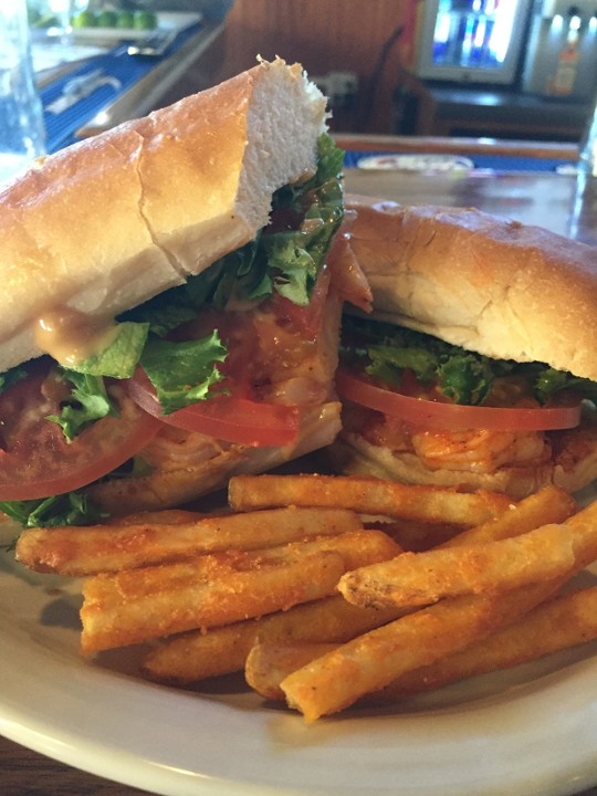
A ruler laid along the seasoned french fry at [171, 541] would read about 3 in.
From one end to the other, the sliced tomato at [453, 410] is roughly 3 in.
